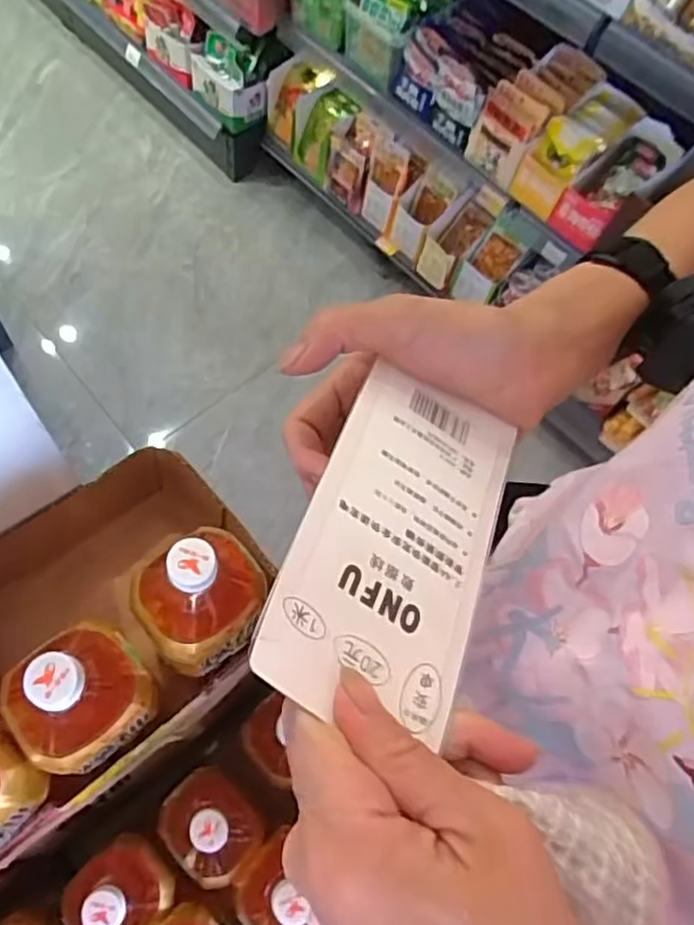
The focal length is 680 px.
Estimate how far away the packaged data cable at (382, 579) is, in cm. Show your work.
Opposite edges: (419, 382), (327, 722)
Physical size: about 12.3 cm
Size in pixels = sqrt((419 - 327)^2 + (722 - 382)^2) = 352 px
Distance from the camera = focal length * physical size / size in pixels = 680 * 12.3 / 352 = 23.8 cm
